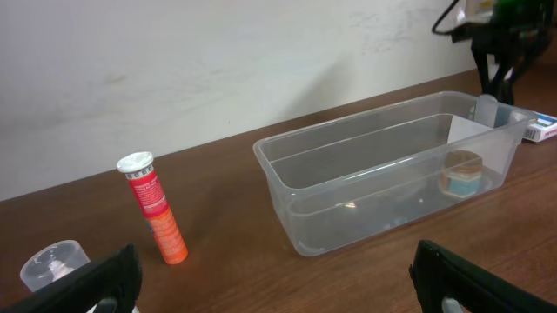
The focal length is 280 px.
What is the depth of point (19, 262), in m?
0.380
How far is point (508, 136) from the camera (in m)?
0.330
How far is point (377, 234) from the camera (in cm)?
33.0
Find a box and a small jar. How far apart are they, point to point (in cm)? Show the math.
Box: at (401, 146), depth ≈ 43.4 cm
Small jar: at (461, 173), depth ≈ 33.3 cm
Gap across the image ≈ 4.6 cm
Depth gap = 43.4 - 33.3 = 10.1 cm
Total distance = √(gap across the image² + depth gap²) = √(4.6² + 10.1²) = 11.1 cm
